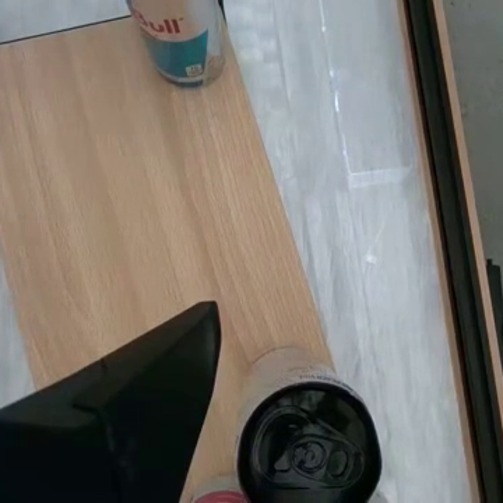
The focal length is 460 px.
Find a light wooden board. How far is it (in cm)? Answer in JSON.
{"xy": [140, 222], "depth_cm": 32.1}
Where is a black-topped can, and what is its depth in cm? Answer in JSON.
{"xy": [308, 435], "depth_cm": 16.3}
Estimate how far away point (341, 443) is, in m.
0.16
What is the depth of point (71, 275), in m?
0.31
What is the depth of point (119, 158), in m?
0.32
